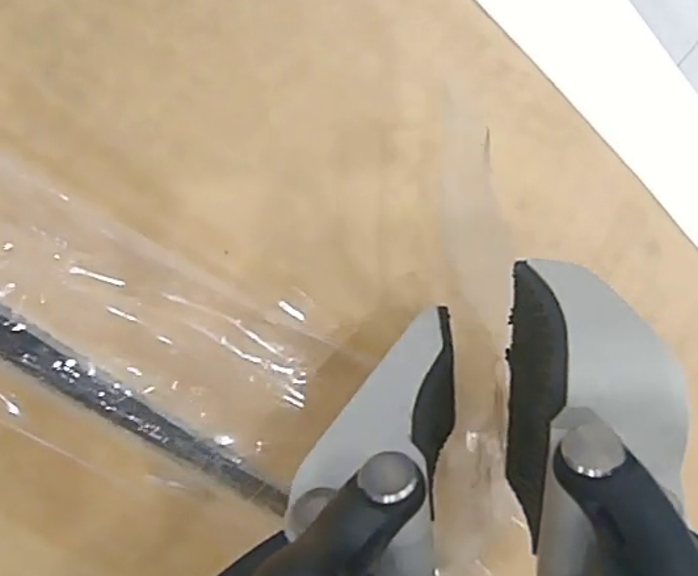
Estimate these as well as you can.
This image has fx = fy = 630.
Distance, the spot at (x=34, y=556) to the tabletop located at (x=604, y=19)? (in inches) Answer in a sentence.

It's about 13.4 in.

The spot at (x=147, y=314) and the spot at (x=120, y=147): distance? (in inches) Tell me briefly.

~1.5 in

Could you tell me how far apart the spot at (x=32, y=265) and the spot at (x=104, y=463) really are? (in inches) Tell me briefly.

1.9 in or so.

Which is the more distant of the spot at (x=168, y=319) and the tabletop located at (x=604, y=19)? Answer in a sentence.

The tabletop located at (x=604, y=19) is farther.

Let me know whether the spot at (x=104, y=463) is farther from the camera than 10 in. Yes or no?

No

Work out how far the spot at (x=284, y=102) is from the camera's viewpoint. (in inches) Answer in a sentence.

It's roughly 6.3 in from the lens.

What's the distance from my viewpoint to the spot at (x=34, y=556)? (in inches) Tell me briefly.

Close to 6.4 in.

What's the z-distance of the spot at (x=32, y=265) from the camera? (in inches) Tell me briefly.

Looks like 6.0 in.

